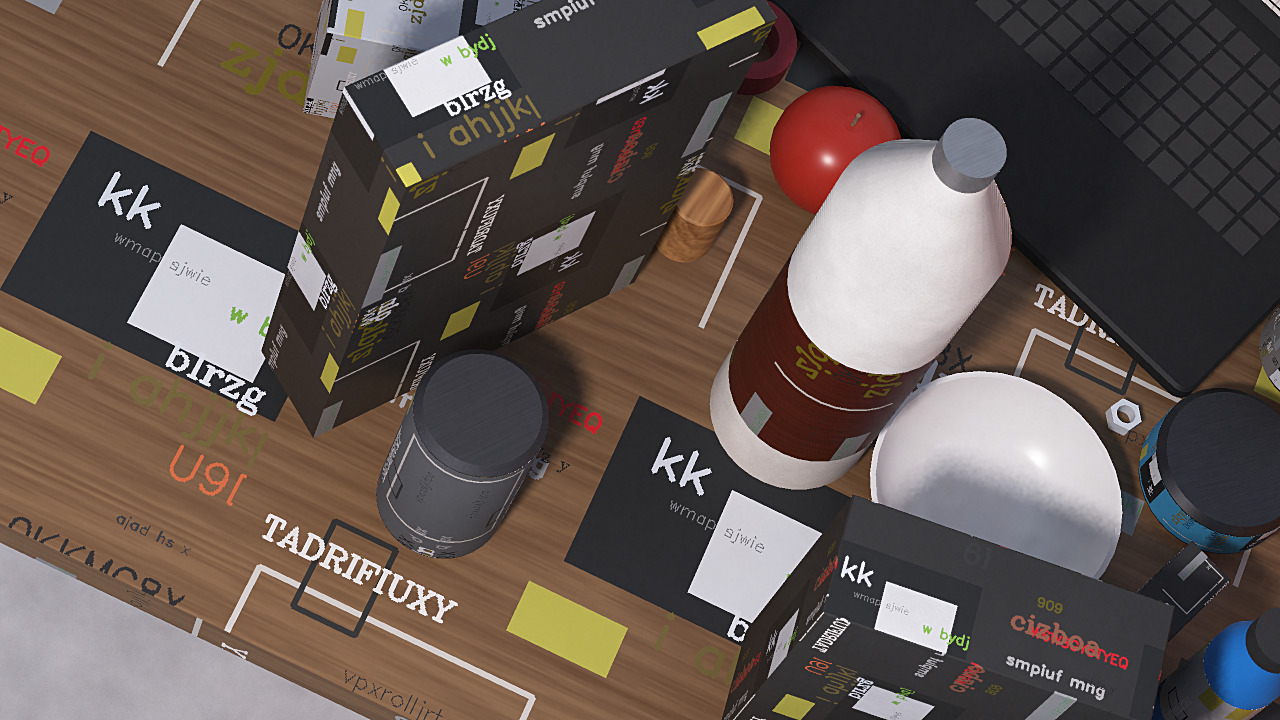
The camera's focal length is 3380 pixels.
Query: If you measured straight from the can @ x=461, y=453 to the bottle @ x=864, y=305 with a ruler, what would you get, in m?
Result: 0.20 m
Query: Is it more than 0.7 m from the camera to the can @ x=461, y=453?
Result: Yep
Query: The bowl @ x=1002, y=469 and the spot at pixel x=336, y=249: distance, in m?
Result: 0.42 m
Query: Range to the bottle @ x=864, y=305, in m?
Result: 1.57 m
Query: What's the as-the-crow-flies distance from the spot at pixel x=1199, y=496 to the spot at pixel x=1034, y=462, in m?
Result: 0.09 m
